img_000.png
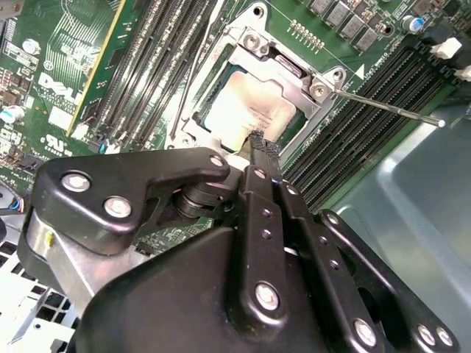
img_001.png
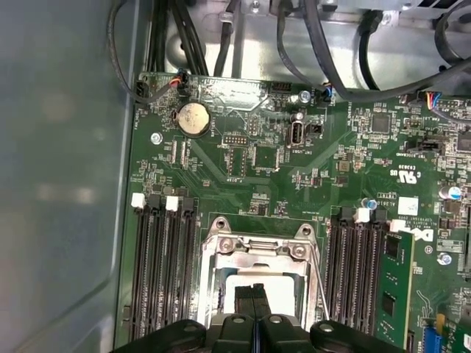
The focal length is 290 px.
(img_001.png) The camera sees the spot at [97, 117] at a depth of 14.7 centimeters.
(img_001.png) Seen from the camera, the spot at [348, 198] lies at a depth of 19.1 centimeters.
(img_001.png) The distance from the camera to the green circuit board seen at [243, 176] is 19.1 centimeters.
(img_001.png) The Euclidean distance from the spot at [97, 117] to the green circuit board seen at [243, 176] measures 9.2 centimeters.
